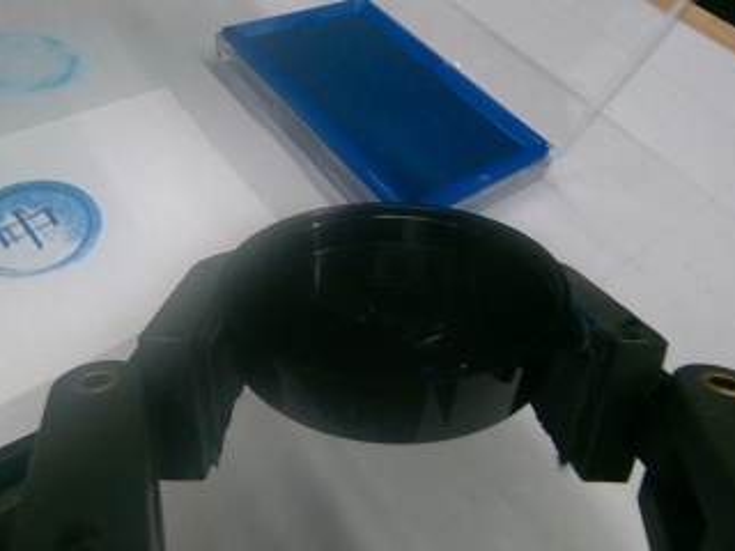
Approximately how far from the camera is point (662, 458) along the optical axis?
70 millimetres

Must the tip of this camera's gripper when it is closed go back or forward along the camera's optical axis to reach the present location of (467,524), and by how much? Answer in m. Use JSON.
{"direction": "forward", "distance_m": 0.024}

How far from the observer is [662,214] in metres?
0.229

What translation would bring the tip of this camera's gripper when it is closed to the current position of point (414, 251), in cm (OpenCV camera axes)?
(0.9, -1.2, 0.7)

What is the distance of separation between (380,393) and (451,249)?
0.054m

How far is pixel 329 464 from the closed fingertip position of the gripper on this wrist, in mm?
54

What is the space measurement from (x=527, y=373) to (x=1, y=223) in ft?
0.562

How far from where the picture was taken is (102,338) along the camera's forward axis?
14.5cm

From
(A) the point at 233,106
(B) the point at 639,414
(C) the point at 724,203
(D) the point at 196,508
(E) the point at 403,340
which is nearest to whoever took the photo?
(B) the point at 639,414

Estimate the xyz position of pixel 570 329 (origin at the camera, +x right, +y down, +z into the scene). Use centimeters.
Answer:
(3.3, 0.9, 8.4)

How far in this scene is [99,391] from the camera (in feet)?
0.209

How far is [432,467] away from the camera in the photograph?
0.143 meters

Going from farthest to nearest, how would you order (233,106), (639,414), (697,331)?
(233,106), (697,331), (639,414)

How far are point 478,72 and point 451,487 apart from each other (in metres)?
0.215

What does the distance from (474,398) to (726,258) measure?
20.0 cm

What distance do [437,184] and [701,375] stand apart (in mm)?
130

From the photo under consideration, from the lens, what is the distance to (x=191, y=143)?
19.8cm

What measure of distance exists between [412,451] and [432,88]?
15.8cm

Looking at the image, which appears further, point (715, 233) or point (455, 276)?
point (715, 233)

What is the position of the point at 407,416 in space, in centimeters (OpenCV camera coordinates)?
(0.6, 2.1, 7.3)

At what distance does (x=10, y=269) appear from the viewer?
0.496 feet

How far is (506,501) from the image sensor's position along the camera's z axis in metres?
0.142

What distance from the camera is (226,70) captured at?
22.9 centimetres

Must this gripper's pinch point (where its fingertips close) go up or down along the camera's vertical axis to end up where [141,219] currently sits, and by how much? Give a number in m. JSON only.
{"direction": "up", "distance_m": 0.026}

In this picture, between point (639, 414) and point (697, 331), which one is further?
point (697, 331)

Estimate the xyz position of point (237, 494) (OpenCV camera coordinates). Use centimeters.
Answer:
(-3.4, 5.7, 12.8)
